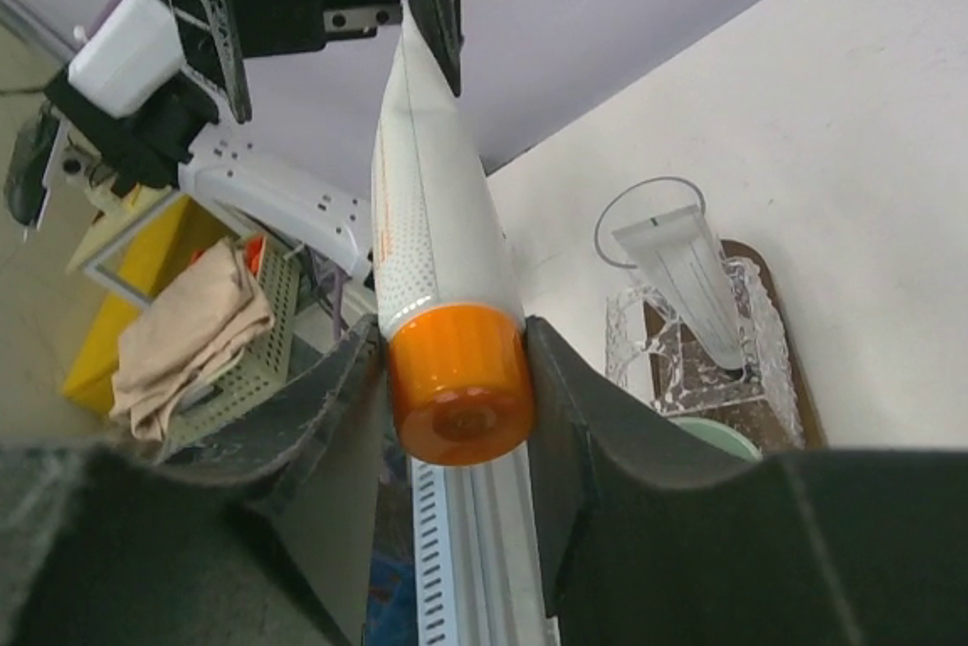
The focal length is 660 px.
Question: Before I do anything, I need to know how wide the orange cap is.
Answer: around 0.025 metres

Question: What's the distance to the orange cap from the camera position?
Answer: around 0.116 metres

